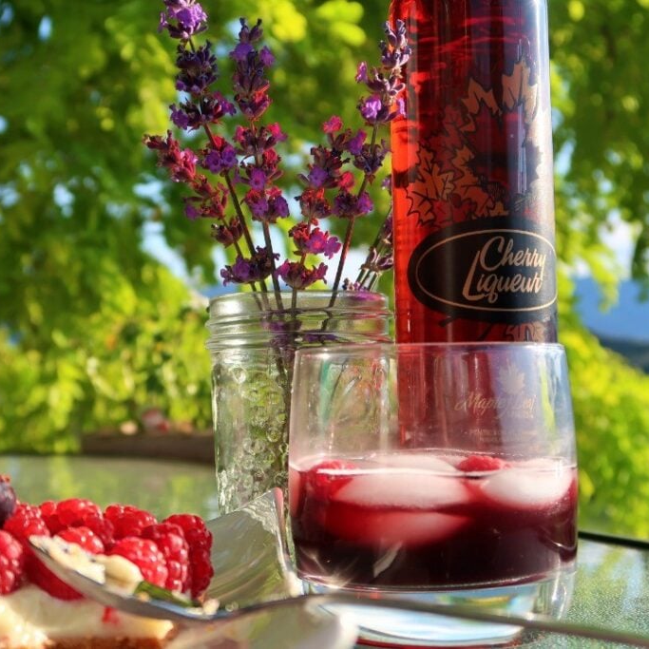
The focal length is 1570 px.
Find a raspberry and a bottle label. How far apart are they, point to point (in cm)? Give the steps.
Raspberry: pixel (196, 550), depth ~ 49.3 cm
Bottle label: pixel (487, 272), depth ~ 50.0 cm
Difference across the image ~ 12.8 cm
Depth difference = 50.0 - 49.3 = 0.7 cm
Total distance = sqrt(difference across the image**2 + depth difference**2) = sqrt(12.8**2 + 0.7**2) = 12.8 cm
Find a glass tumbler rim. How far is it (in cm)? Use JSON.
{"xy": [427, 349], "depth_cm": 45.1}
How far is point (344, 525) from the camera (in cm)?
45.6
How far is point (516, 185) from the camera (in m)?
0.508
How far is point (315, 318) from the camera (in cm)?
52.6
